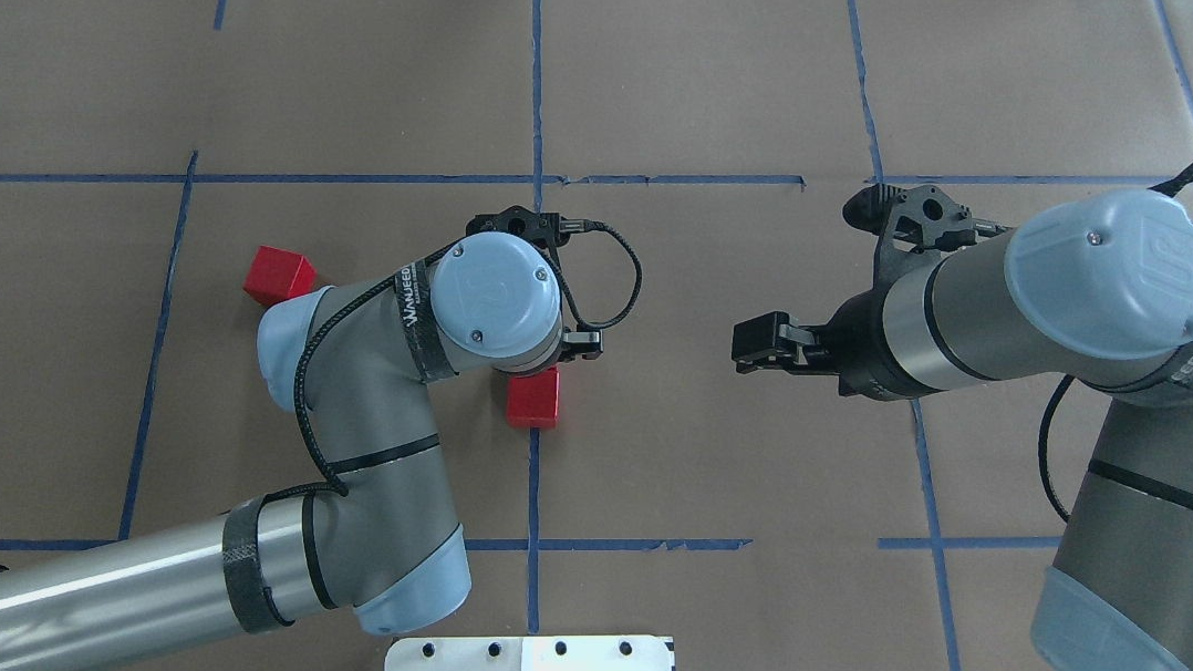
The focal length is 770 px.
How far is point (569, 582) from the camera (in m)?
0.742
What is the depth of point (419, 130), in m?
0.926
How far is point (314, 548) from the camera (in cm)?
47.0
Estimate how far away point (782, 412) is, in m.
0.806
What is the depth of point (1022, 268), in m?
0.366
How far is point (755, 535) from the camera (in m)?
0.763
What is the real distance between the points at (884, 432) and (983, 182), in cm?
32.9
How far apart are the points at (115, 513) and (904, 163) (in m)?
0.930
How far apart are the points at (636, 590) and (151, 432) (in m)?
0.514
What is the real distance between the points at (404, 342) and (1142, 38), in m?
1.028
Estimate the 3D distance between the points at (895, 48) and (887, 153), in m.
0.156
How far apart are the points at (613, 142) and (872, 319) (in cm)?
48.9
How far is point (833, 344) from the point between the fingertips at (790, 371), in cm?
12.6
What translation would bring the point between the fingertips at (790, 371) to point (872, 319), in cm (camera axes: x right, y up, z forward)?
0.5, 5.2, -15.3
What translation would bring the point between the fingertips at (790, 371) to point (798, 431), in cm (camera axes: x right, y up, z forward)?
5.7, -8.2, 16.1
